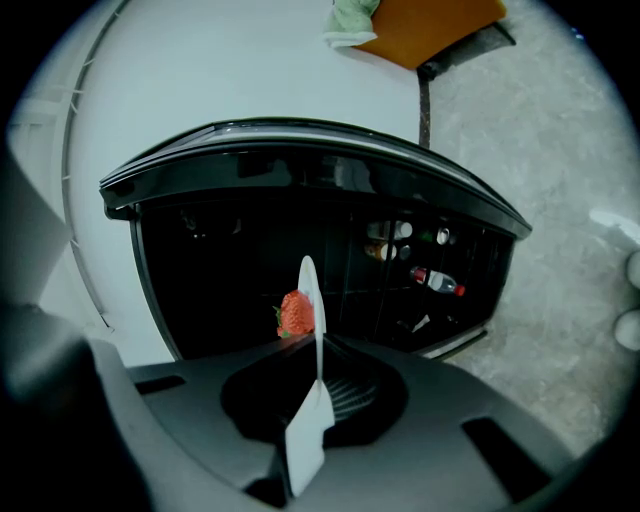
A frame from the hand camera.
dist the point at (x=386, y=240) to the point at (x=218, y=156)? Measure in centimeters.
Roughly 45.1 centimeters.
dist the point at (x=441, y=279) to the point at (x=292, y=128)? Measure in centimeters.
Roughly 67.3 centimeters.
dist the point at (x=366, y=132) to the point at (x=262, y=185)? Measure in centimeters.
Roughly 42.4 centimeters.
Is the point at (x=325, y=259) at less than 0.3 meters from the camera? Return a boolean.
false
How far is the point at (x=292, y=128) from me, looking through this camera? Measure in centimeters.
About 33.4 centimeters.
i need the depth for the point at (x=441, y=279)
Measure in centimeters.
It's about 45.2 centimeters away.
